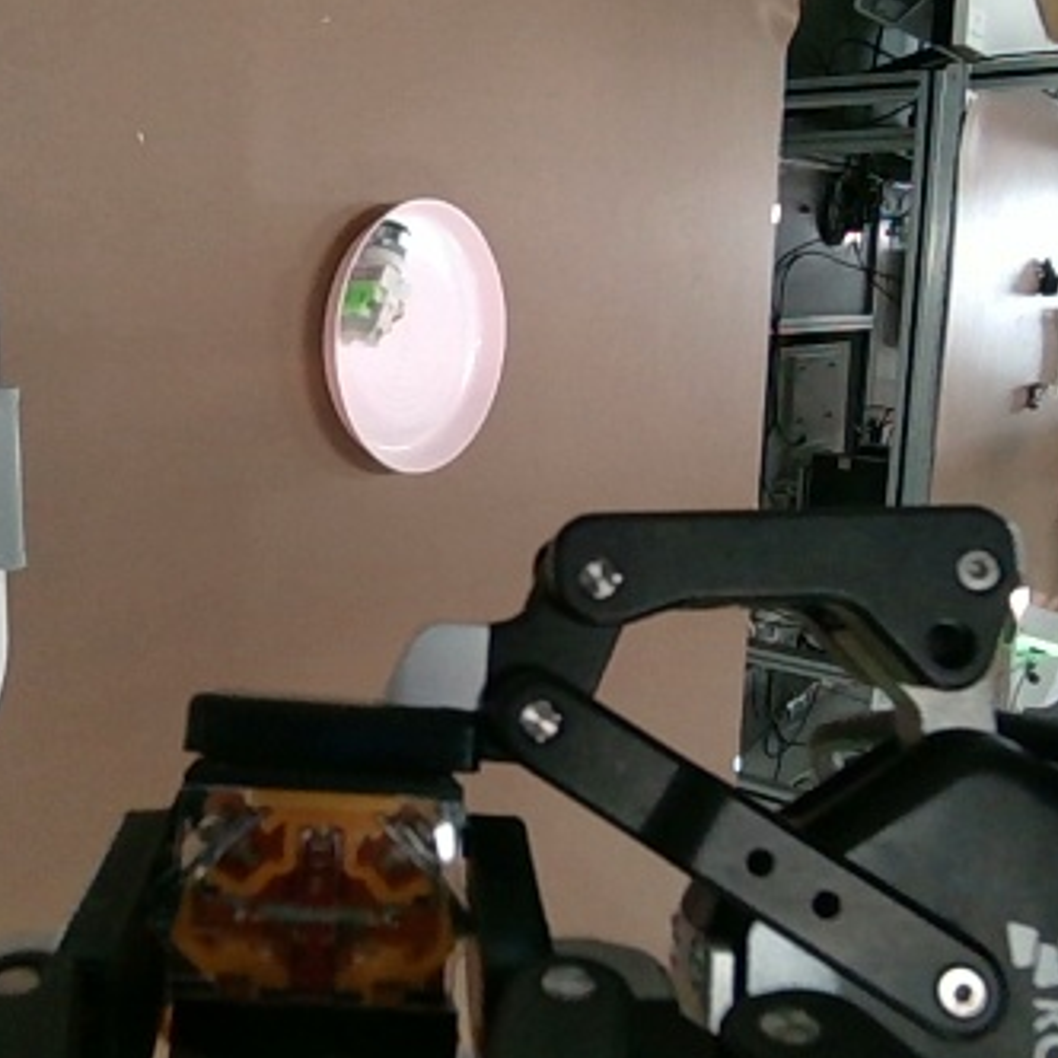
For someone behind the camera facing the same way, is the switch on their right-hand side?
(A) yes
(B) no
B
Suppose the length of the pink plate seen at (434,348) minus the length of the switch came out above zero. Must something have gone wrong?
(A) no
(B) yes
A
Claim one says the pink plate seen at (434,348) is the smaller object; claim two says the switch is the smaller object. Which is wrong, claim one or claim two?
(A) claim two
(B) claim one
B
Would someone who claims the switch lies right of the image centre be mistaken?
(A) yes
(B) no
A
